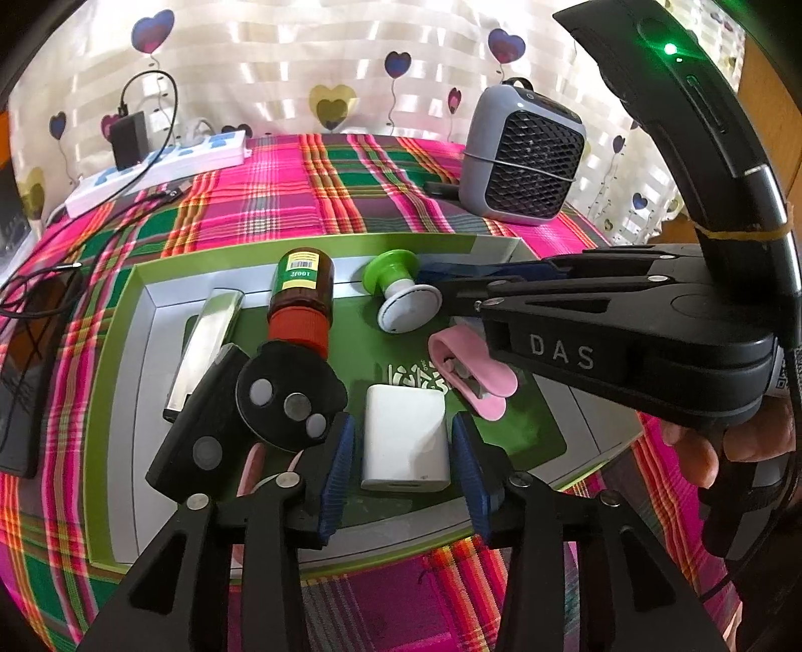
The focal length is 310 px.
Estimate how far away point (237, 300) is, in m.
0.15
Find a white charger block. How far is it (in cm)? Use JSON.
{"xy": [405, 456], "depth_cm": 10.5}
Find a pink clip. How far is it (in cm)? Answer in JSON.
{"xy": [457, 351], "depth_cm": 13.6}
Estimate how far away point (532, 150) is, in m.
0.21
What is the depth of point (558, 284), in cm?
8.8
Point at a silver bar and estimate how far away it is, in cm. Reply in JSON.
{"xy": [215, 322], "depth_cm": 13.4}
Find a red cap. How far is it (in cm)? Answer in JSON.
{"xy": [296, 324], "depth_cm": 12.1}
